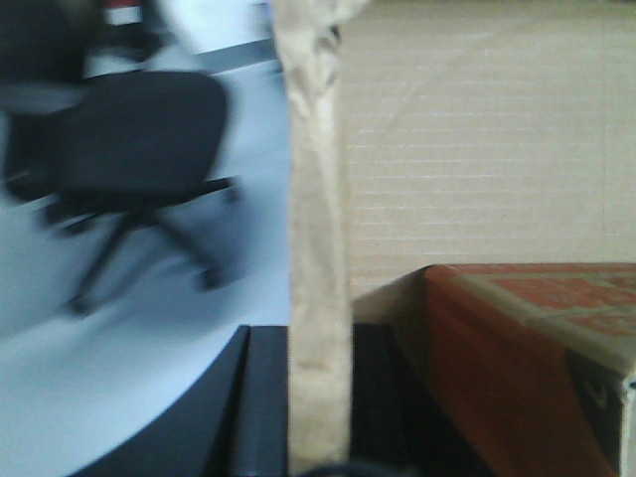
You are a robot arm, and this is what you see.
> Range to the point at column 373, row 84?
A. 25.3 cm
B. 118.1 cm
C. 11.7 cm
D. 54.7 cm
A
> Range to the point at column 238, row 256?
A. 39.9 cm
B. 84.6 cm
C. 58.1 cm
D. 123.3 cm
D
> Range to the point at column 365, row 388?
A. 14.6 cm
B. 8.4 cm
B
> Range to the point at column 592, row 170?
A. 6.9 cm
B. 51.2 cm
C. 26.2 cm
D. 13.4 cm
C
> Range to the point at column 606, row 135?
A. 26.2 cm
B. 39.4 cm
A
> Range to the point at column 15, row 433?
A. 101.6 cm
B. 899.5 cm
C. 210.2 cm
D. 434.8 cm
A
